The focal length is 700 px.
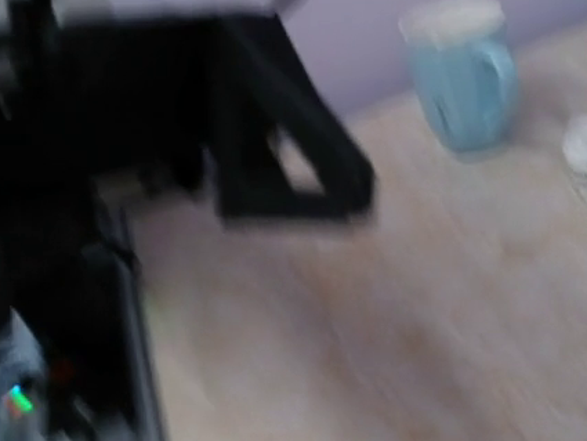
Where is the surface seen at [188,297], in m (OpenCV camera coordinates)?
(-0.082, 0.060, 0.546)

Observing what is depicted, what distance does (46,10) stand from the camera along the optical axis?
207mm

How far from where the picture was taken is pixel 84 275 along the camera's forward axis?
0.522 meters

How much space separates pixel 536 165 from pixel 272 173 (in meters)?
0.383

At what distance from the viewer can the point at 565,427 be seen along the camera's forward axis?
345mm

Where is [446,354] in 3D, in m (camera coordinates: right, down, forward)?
(0.092, 0.081, 0.415)

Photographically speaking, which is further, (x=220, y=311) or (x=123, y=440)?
(x=220, y=311)

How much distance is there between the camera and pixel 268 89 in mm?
190

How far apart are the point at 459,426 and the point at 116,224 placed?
0.424 metres

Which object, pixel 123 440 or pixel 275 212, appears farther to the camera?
pixel 123 440

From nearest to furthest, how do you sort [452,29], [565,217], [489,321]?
[489,321] → [565,217] → [452,29]

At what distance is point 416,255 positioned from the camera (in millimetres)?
502

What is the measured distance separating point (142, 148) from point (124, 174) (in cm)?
1.0

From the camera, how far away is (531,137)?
58.0 cm

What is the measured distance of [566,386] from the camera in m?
0.366

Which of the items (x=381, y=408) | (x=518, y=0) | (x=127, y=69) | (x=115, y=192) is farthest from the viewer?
(x=518, y=0)

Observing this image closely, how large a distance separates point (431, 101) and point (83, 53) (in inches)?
16.26

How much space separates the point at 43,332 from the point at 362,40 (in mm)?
434

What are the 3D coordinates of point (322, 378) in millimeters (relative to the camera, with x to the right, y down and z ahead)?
(18, 98, 433)

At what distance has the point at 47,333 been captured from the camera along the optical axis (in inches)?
19.99

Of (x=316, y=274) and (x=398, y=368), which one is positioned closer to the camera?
(x=398, y=368)

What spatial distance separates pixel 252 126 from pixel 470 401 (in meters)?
0.240

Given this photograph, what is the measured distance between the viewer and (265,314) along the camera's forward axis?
1.641 feet
